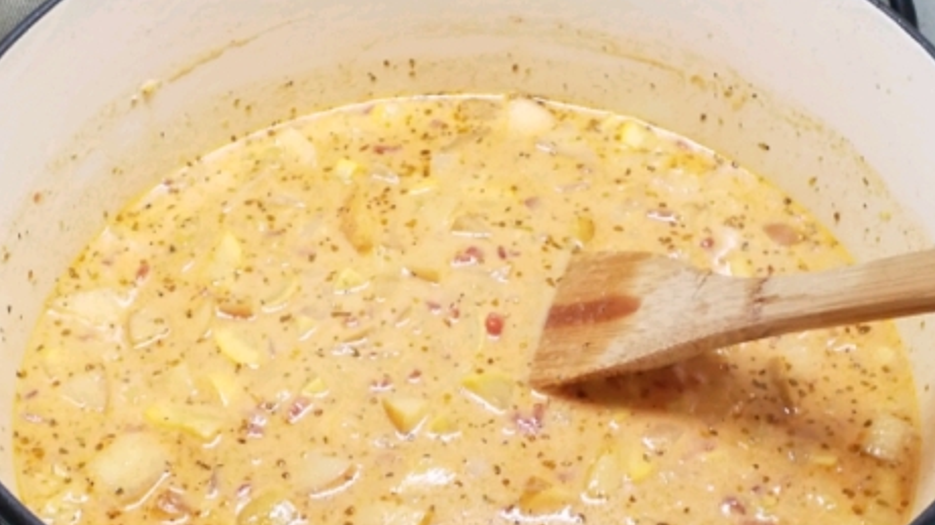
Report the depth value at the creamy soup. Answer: I'd say 55.2cm.
